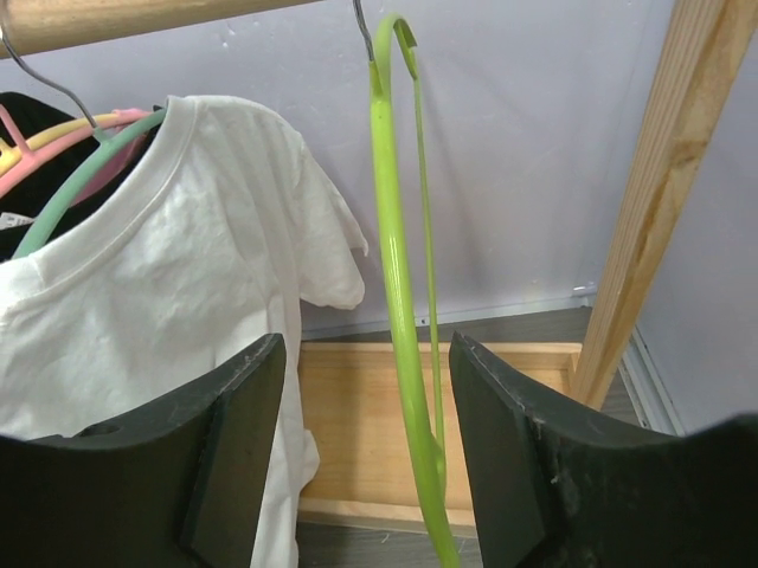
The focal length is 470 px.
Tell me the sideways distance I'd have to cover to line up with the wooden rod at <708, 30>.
13.4 centimeters right.

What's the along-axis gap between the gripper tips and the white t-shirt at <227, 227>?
Estimated 17.0 centimeters.

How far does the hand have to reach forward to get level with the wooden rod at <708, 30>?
Close to 11.1 centimeters.

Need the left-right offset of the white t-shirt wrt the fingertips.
10.4 centimeters left to line up with the white t-shirt.

